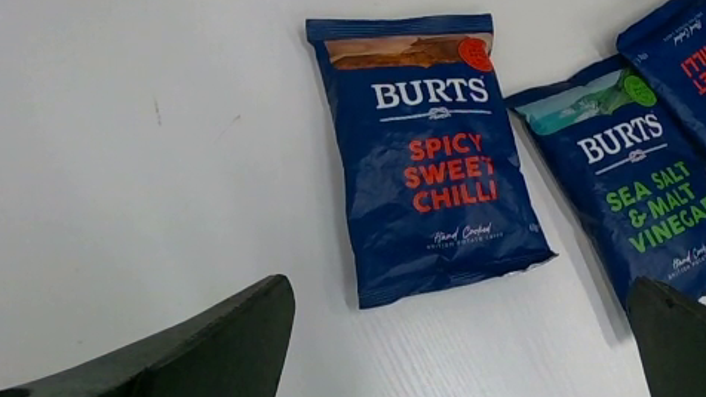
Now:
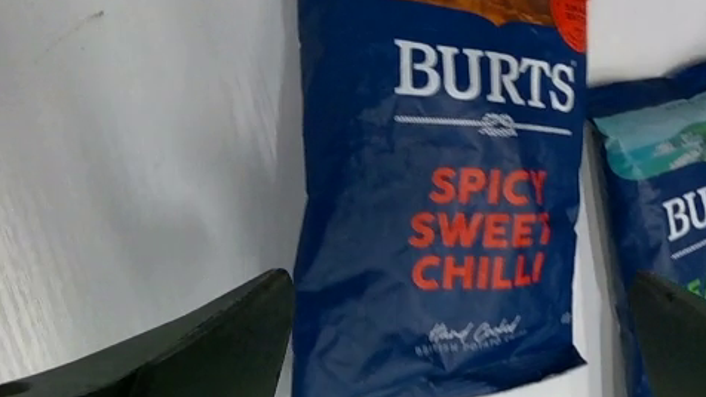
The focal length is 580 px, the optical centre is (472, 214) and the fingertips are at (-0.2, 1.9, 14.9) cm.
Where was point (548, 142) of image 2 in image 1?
[475, 118]
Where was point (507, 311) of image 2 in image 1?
[481, 219]
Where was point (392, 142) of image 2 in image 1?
[381, 133]
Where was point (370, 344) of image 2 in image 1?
[397, 245]
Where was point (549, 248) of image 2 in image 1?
[496, 176]
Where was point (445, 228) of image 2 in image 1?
[425, 174]
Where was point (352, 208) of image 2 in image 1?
[368, 169]
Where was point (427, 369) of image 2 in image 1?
[438, 258]
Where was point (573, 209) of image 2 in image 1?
[513, 158]
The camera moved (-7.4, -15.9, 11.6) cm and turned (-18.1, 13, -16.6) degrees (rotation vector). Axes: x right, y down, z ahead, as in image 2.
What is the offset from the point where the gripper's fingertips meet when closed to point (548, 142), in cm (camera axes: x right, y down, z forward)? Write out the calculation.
Same point in image 1: (475, 118)
Lens distortion: small
With the camera's turn undone = (475, 118) rotated by (18.1, -13, 16.6) degrees = (395, -105)
Parallax in y = -105 − 142 = -247 px
Pixels from centre = -105 − 214 = -319 px
Depth = (focal length × move down − pixels from centre × move ahead) ÷ parallax = (580 × (-15.9) − (-319) × 11.6) ÷ (-247) = (-9222 − (-3700.4)) ÷ (-247) = -5521.6 ÷ (-247) = 22.4 cm
Right of the camera = (x − centre x) × depth ÷ focal length = (548 − 472) × 22.4 ÷ 580 = 2.9 cm
Down from the camera = (y − centre y) × depth ÷ focal length = (142 − 214) × 22.4 ÷ 580 = -2.8 cm
Offset = (right, down, depth) − fingertips = (2.9, -2.8, 22.4) − (-0.2, 1.9, 14.9) = (3.1, -4.7, 7.5) cm
Between the fingers? no
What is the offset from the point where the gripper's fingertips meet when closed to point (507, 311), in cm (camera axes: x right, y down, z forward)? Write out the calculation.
Same point in image 1: (481, 219)
Lens distortion: small
With the camera's turn undone = (481, 219) rotated by (18.1, -13, 16.6) degrees = (372, 12)
Parallax in y = 12 − 311 = -299 px
Pixels from centre = 12 − 214 = -202 px
Depth = (focal length × move down − pixels from centre × move ahead) ÷ parallax = (580 × (-15.9) − (-202) × 11.6) ÷ (-299) = (-9222 − (-2343.2)) ÷ (-299) = -6878.8 ÷ (-299) = 23.0 cm
Right of the camera = (x − centre x) × depth ÷ focal length = (507 − 472) × 23.0 ÷ 580 = 1.4 cm
Down from the camera = (y − centre y) × depth ÷ focal length = (311 − 214) × 23.0 ÷ 580 = 3.8 cm
Offset = (right, down, depth) − fingertips = (1.4, 3.8, 23.0) − (-0.2, 1.9, 14.9) = (1.6, 1.9, 8.1) cm
Between the fingers? no
